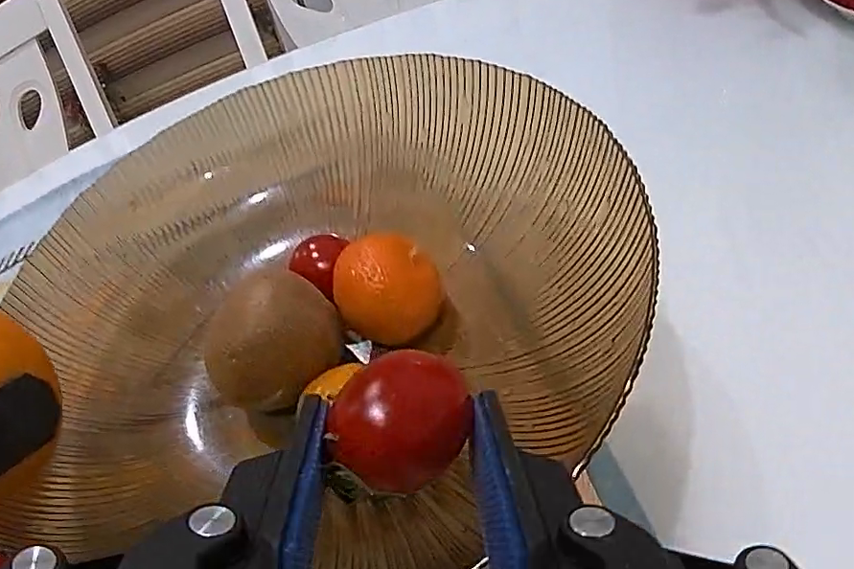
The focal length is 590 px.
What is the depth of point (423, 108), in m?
0.28
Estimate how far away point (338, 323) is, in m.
0.22
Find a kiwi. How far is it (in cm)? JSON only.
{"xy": [272, 332], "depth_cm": 21.2}
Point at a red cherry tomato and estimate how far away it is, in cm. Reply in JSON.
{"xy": [400, 420], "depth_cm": 10.9}
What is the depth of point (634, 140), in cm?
33.3
